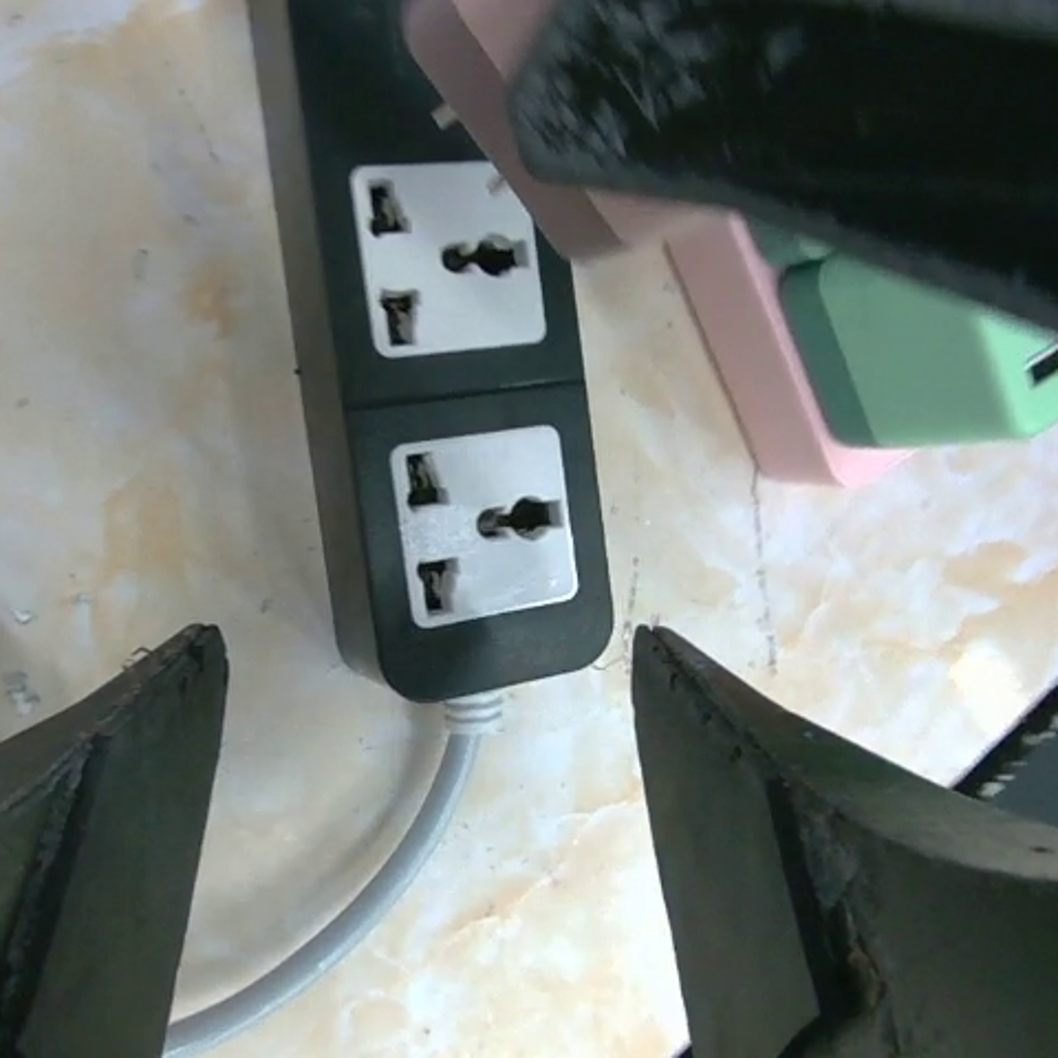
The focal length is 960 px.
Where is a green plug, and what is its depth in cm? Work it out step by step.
Position in the image: (935, 373)
Opposite edges: (792, 330), (1051, 424)
Apparent span = √((1051 - 792)² + (424 - 330)²) = 276 px
Physical span ≈ 5.1 cm
Depth = focal length × physical span / apparent span = 960 × 5.1 / 276 = 17.7 cm
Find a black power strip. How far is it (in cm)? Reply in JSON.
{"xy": [472, 611], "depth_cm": 17.7}
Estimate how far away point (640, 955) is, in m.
0.226
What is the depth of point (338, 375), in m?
0.169
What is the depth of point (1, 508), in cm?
17.9
